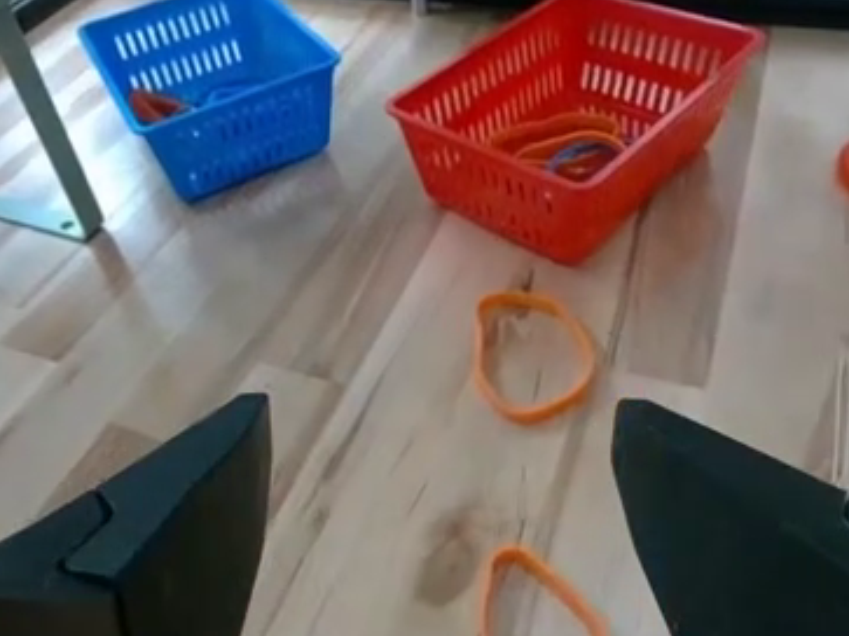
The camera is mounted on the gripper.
Question: Is the red basket near <597, 54> less than 8 inches from where the fingers end?
Answer: no

